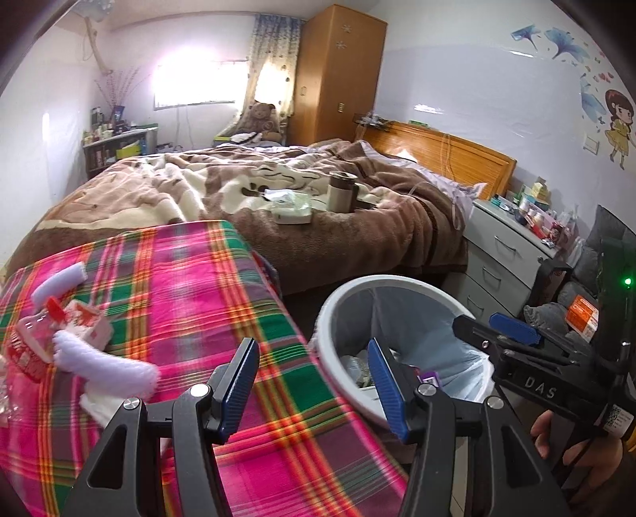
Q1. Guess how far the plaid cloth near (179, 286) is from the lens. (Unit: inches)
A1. About 11.1 inches

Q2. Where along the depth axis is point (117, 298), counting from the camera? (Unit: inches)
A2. About 9.6 inches

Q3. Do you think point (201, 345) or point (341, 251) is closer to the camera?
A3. Point (201, 345)

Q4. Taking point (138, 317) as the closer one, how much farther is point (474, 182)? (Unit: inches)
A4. About 32.2 inches

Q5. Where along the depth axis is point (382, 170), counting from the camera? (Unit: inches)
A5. About 45.1 inches

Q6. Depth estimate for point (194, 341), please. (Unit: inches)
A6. About 8.9 inches

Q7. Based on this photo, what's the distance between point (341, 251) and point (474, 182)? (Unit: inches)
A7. About 39.4 inches

